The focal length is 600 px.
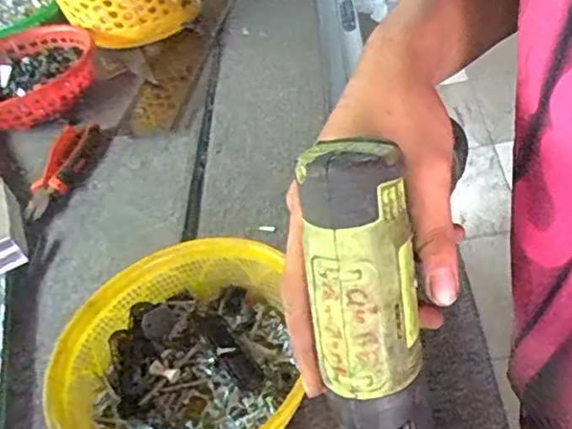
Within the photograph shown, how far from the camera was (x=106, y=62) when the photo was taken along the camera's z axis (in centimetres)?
88.3

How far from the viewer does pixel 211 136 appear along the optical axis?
2.477ft

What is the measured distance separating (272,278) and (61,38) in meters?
0.564

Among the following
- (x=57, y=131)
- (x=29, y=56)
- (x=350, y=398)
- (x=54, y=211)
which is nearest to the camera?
(x=350, y=398)

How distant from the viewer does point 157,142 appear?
0.762 metres

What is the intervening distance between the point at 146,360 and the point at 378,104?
0.300 m

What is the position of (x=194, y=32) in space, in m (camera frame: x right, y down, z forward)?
(-0.134, -0.275, 0.924)

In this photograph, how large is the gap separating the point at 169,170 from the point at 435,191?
47.6cm

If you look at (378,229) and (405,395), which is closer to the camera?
(378,229)

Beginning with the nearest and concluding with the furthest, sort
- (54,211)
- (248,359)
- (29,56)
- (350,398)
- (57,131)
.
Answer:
(350,398)
(248,359)
(54,211)
(57,131)
(29,56)

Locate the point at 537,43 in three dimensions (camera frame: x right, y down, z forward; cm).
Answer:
(13.1, -8.9, 29.2)

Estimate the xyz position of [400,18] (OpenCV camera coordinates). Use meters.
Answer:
(0.067, -0.116, 0.345)

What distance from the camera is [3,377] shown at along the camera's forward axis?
563mm

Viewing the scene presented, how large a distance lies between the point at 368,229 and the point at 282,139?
47.9 cm

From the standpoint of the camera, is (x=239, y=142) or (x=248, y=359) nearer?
(x=248, y=359)

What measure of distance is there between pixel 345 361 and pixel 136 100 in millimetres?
639

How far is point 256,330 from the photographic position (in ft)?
1.725

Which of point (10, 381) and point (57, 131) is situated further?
point (57, 131)

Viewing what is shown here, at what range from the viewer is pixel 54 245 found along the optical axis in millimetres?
675

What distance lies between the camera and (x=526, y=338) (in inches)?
14.32

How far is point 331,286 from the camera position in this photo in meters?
0.275

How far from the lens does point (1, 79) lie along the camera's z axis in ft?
2.931

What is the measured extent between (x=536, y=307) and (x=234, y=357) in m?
0.252
